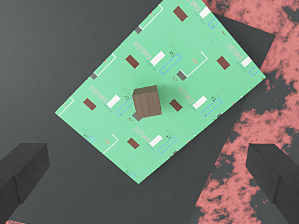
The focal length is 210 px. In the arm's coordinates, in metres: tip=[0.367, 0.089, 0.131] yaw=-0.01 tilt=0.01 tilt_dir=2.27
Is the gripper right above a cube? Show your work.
Cube: at (147, 101)
Going straight down, the gripper lands at: (149, 98)
Offset right in the image ~ -0.002 m
Offset up in the image ~ -0.002 m
Image right, in the arm's axes = (cos(yaw), sin(yaw)) = (cos(-0.01), sin(-0.01)) = (1.000, -0.010)
Image up, in the arm's axes = (-sin(yaw), cos(yaw)) = (0.010, 1.000)
Move = offset right * image right + offset up * image up = -0.002 * (1.000, -0.010) + (-0.002) * (0.010, 1.000) = (-0.002, -0.002) m
New position = tip + move = (0.367, 0.089) + (-0.002, -0.002) = (0.365, 0.087) m
Distance to move = sqrt((-0.002)**2 + (-0.002)**2) = 0.003 m
Lined up (within 0.02 m)? 0.003 < 0.02, so yes
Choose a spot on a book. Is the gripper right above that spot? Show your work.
Book: at (181, 75)
Going straight down, the gripper lands at: (149, 98)
Offset right in the image ~ 0.034 m
Offset up in the image ~ 0.018 m
Image right, in the arm's axes = (cos(yaw), sin(yaw)) = (cos(-0.01), sin(-0.01)) = (1.000, -0.010)
Image up, in the arm's axes = (-sin(yaw), cos(yaw)) = (0.010, 1.000)
Move = offset right * image right + offset up * image up = 0.034 * (1.000, -0.010) + 0.018 * (0.010, 1.000) = (0.034, 0.018) m
New position = tip + move = (0.367, 0.089) + (0.034, 0.018) = (0.401, 0.107) m
Distance to move = sqrt(0.034**2 + 0.018**2) = 0.038 m
Lined up (within 0.02 m)? 0.038 >= 0.02, so no
